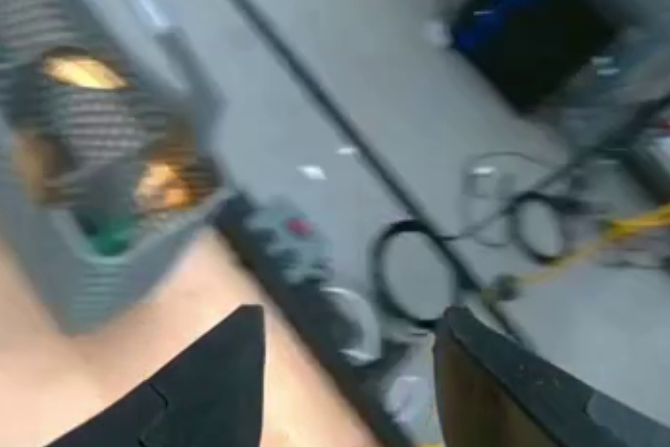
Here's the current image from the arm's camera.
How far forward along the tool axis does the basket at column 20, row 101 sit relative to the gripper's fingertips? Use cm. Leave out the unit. 33.6
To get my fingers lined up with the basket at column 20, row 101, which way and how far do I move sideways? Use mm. 201 to the left
